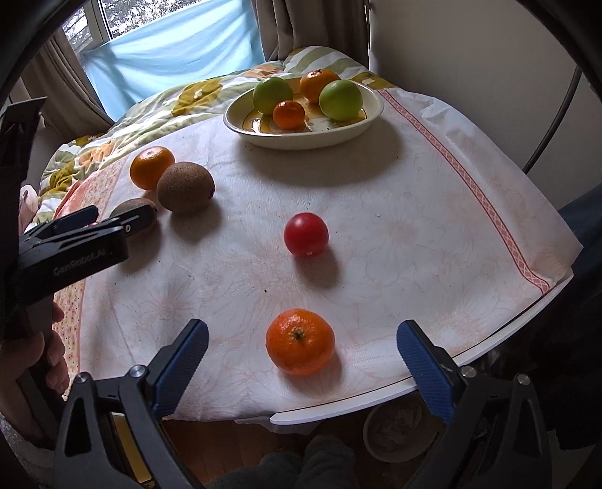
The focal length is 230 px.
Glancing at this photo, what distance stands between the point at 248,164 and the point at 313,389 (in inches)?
8.46

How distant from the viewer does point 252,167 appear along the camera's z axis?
22.4cm

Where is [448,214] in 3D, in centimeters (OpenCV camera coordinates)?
(13.2, -3.8, 17.5)

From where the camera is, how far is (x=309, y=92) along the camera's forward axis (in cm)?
24.8

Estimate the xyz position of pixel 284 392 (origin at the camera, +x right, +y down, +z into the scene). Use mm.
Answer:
(-10, 82, 123)

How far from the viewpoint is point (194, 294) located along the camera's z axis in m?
0.162

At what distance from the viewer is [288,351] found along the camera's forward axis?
0.362 ft

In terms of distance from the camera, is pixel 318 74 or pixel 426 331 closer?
pixel 426 331

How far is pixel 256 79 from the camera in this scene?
0.690 meters

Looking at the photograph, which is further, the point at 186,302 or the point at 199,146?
the point at 199,146

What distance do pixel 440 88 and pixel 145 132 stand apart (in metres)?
1.217

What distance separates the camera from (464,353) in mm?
116

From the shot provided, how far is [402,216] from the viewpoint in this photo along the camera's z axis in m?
0.178

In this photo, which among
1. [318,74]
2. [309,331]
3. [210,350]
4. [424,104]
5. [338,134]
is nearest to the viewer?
[309,331]

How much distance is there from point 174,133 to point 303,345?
1.242 feet

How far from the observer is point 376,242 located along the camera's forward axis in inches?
6.63

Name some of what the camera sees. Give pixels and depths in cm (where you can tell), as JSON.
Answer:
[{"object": "small bright orange mandarin", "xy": [300, 341], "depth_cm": 11.1}, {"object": "desk", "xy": [376, 395]}]

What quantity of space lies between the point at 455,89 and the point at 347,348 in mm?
954
